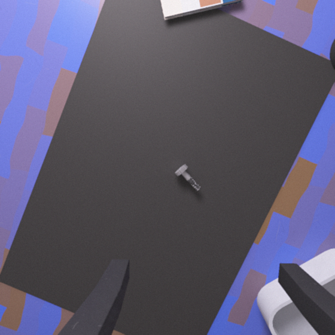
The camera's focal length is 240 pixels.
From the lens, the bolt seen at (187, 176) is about 41.2 cm away.
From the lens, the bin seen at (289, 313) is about 45.1 cm away.
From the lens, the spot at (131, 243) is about 44.5 cm away.
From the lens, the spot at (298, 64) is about 40.5 cm away.
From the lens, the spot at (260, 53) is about 40.4 cm away.
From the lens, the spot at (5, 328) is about 47.0 cm away.
